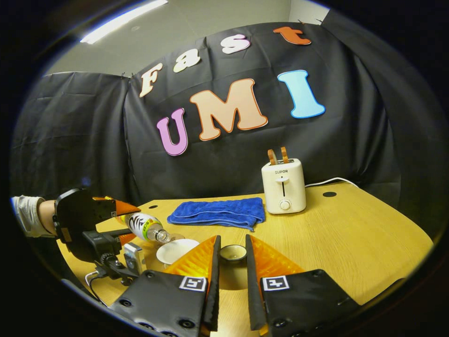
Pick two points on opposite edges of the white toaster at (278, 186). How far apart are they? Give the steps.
True size ~ 12.6 cm
Opposite edges: (263, 188), (304, 183)
Size in pixels = sqrt((304 - 263)**2 + (188 - 183)**2) = 41 px
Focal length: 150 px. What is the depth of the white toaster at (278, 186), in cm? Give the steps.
Distance from the camera = focal length * true size / size in pixels = 150 * 12.6 / 41 = 46.1 cm
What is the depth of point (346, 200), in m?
0.400
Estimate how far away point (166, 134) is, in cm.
104.3
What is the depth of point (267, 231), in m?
0.359
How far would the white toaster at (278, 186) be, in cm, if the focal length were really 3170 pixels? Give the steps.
Distance from the camera = focal length * true size / size in pixels = 3170 * 12.6 / 41 = 974.2 cm
